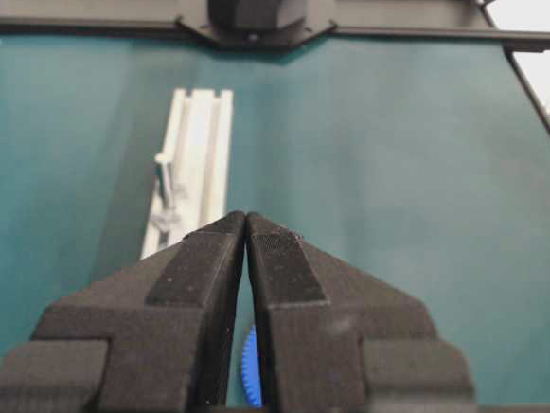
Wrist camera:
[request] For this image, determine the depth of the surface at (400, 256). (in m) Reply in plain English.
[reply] The distance from the camera to the surface at (400, 256) is 0.510 meters.
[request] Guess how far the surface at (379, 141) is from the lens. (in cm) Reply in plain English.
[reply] The surface at (379, 141) has a depth from the camera of 63.1 centimeters.
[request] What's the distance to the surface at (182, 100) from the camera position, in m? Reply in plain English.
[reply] In camera coordinates, the surface at (182, 100) has a depth of 0.631 meters.
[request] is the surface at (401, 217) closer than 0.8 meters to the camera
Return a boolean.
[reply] true
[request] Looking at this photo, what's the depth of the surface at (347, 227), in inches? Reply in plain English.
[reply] The range from the camera to the surface at (347, 227) is 21.1 inches.
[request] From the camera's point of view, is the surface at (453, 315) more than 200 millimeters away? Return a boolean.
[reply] true
